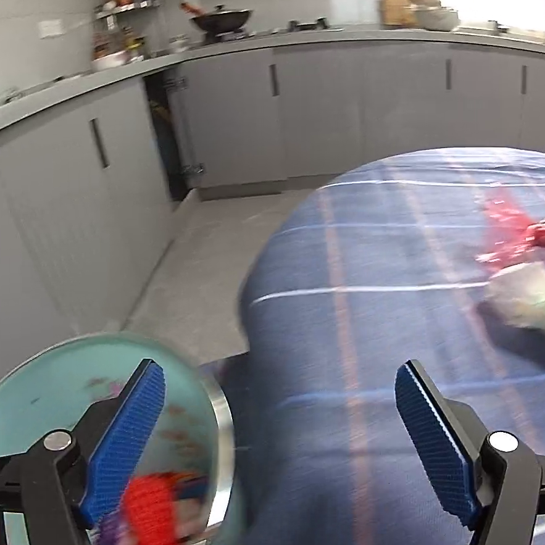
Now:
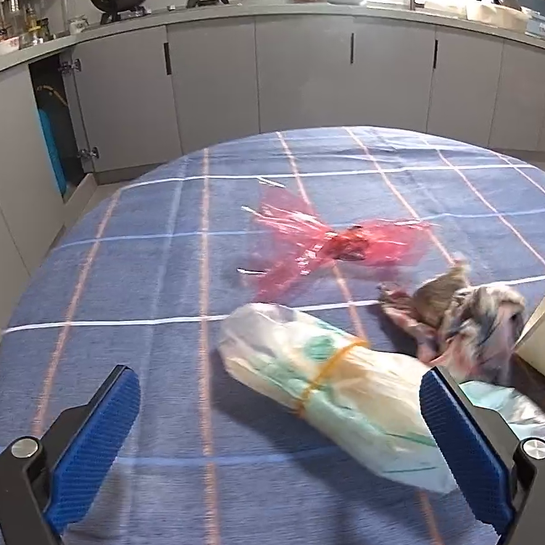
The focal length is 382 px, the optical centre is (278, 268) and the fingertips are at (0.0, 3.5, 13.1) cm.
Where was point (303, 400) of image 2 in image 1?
out of view
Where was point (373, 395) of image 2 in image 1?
out of view
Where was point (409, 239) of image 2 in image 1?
out of view
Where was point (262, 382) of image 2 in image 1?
[537, 315]
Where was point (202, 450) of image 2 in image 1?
[497, 374]
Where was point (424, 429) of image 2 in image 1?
out of view
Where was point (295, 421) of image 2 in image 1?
out of view
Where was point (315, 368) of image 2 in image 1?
out of view
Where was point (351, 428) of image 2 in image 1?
out of view
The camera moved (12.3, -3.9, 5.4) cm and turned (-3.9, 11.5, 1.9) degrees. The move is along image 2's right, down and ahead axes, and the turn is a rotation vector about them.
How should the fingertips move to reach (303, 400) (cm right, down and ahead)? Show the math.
Match in image 1: out of view, so can't triangulate
Estimated depth: about 15.2 cm
Right of the camera: about 1.0 cm
Down from the camera: about 5.5 cm
From the fingertips = (right, down, depth) - fingertips = (1.0, 5.5, 15.2) - (0.0, 3.5, 13.1) = (1.0, 2.0, 2.1) cm
Would the fingertips close on that exact spot? no
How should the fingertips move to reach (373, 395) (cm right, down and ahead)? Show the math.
Match in image 1: out of view, so can't triangulate
Estimated depth: about 14.0 cm
Right of the camera: about 3.7 cm
Down from the camera: about 5.0 cm
From the fingertips = (right, down, depth) - fingertips = (3.7, 5.0, 14.0) - (0.0, 3.5, 13.1) = (3.7, 1.5, 0.9) cm
Would the fingertips close on that exact spot? maybe
